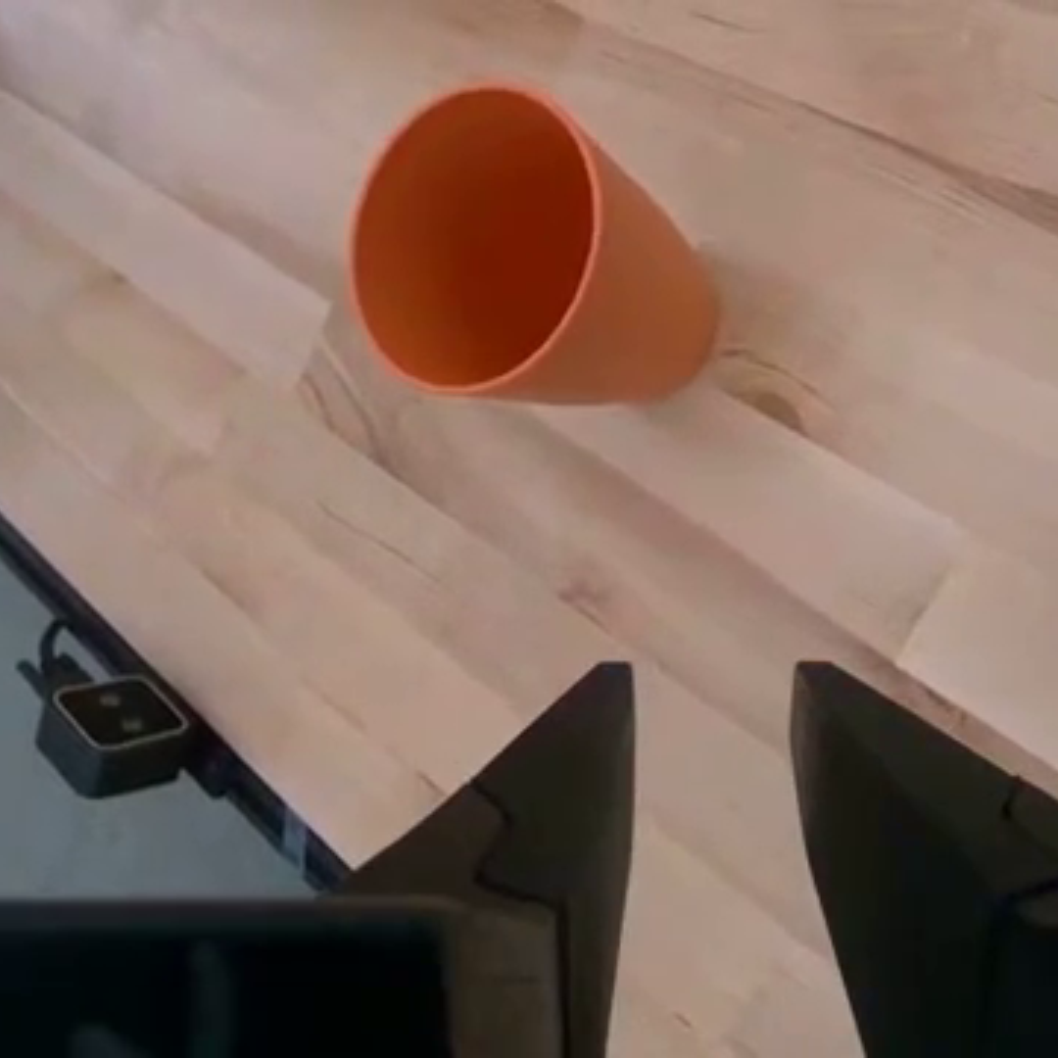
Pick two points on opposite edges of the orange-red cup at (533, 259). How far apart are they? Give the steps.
True size ≈ 7.5 cm
Edges: (533, 92), (533, 401)
Size in the image = 401 - 92 = 309 px
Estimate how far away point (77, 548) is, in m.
0.477
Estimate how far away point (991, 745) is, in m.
0.279
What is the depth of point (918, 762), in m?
0.078
